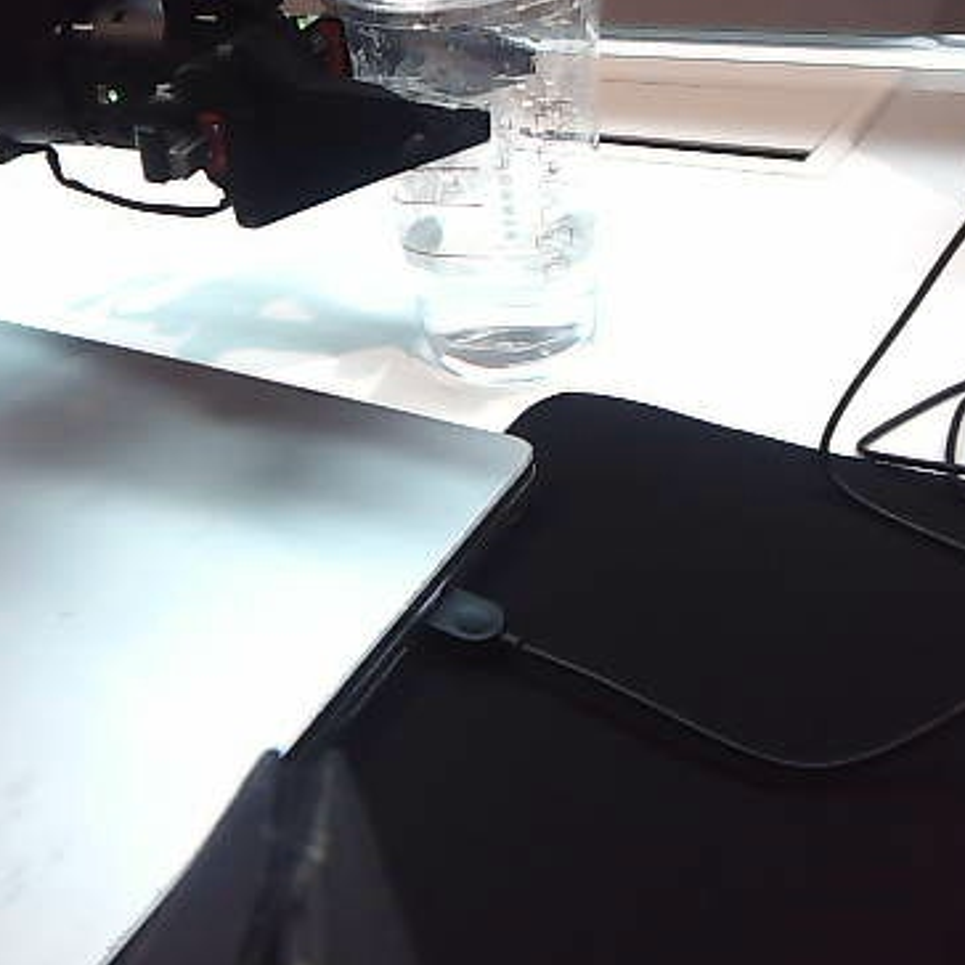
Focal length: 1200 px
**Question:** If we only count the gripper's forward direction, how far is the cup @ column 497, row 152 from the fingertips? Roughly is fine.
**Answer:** 30 centimeters.

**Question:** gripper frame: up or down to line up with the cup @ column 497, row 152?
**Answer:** Down.

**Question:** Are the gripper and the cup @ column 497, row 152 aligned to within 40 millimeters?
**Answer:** No.

